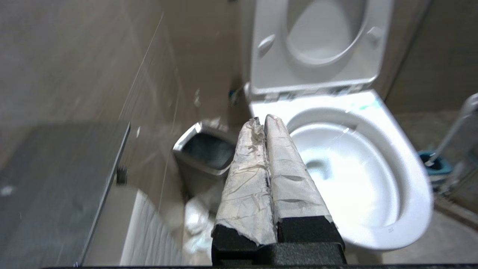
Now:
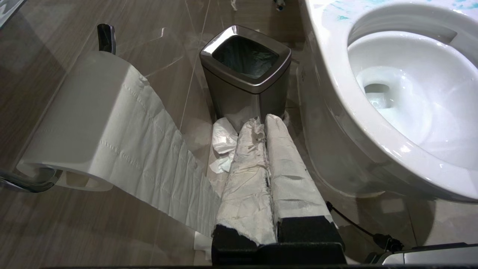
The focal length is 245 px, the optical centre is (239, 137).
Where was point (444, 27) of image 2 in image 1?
[349, 120]
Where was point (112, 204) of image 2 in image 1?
out of view
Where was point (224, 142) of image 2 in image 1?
[196, 221]
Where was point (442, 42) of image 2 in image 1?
[349, 131]
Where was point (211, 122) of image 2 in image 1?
[183, 204]
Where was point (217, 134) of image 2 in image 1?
[190, 213]
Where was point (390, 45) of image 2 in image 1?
[317, 133]
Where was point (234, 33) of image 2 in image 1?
[199, 130]
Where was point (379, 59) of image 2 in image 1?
[312, 142]
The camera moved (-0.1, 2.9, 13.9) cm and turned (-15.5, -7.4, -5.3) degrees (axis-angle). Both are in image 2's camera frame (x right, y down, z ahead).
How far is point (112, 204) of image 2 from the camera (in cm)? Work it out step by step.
In image 1: out of view, so can't triangulate
Estimated depth: about 33.1 cm
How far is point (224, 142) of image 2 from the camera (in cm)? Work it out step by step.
In image 1: (196, 221)
Lens distortion: small
Without the rotation = (196, 221) rotated by (15.5, 7.4, 5.3) degrees = (225, 148)
Shift in y = 148 - 142 = 6 px, too small to triangulate
Estimated depth: about 84.6 cm
